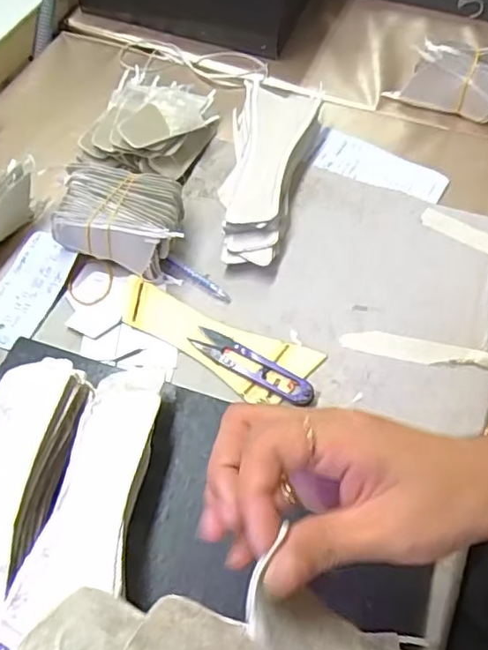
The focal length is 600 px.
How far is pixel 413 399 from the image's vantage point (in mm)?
440

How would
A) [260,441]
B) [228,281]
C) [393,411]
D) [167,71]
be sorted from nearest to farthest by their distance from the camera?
[260,441], [393,411], [228,281], [167,71]

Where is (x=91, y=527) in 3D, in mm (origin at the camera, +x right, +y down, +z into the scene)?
(-84, 110, 335)

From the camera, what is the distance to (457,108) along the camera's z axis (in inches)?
23.21

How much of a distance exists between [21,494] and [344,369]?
0.769 ft

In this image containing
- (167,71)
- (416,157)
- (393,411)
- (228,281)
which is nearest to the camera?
(393,411)

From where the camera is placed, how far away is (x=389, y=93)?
60.7 cm

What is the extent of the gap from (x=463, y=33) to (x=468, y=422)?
0.47 metres

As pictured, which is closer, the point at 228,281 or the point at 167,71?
the point at 228,281

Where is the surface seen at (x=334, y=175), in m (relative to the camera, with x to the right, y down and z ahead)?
(0.083, -0.137, 0.545)

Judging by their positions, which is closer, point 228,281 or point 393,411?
point 393,411

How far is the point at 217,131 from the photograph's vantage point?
0.57 meters

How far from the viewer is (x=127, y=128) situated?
19.86 inches

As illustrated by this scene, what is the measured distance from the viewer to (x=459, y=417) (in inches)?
17.05

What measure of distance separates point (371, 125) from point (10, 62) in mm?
393

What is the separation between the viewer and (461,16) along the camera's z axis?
26.60 inches

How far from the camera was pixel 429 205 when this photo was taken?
52.4 centimetres

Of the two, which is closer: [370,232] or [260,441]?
[260,441]

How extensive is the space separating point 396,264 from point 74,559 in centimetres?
32.5

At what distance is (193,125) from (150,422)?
28.6cm

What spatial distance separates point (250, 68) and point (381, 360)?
36.4 cm

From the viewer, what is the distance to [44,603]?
0.31 meters

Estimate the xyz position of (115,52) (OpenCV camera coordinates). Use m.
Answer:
(-0.142, -0.300, 0.640)
